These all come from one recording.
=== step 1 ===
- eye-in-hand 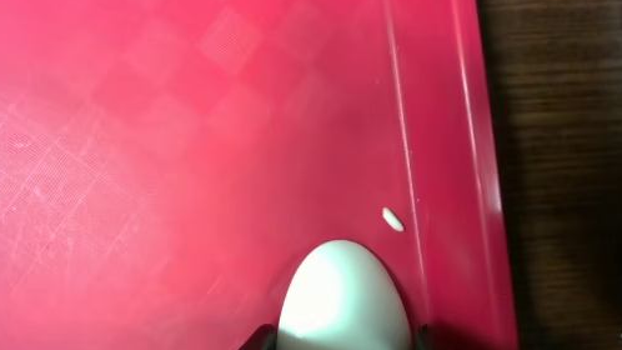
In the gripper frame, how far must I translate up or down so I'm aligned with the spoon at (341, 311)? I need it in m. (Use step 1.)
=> 0.010 up
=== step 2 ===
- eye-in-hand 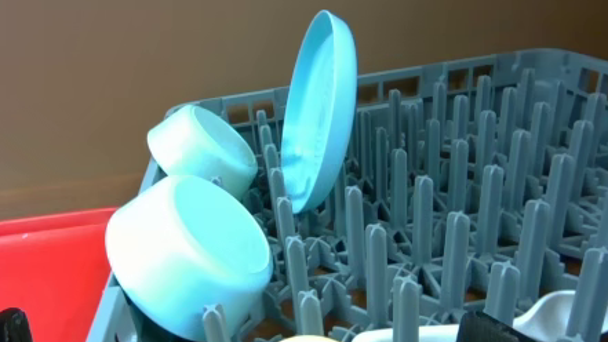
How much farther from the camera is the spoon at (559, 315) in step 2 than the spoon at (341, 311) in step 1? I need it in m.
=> 0.182
